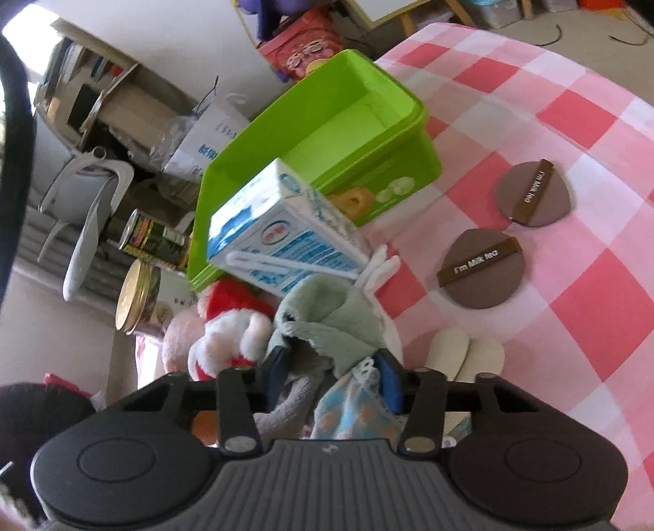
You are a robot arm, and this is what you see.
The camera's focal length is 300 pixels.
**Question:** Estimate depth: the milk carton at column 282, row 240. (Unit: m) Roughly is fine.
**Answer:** 0.17 meters.

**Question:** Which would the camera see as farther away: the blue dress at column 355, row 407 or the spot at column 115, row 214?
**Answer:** The spot at column 115, row 214.

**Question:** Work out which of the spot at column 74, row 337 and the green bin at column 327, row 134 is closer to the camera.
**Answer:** The green bin at column 327, row 134.

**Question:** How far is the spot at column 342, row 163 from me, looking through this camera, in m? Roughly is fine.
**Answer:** 0.18 meters.

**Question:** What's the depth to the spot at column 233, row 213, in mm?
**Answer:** 167 millimeters.

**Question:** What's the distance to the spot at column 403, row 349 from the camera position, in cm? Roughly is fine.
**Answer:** 18 centimeters.

